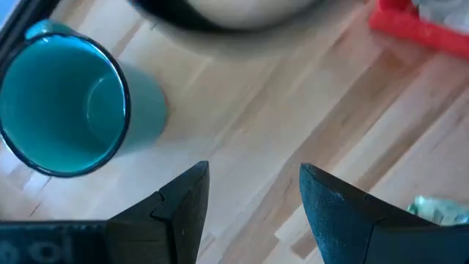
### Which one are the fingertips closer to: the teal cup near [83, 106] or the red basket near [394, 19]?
the red basket

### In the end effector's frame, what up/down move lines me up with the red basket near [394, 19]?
up by 3.1 inches

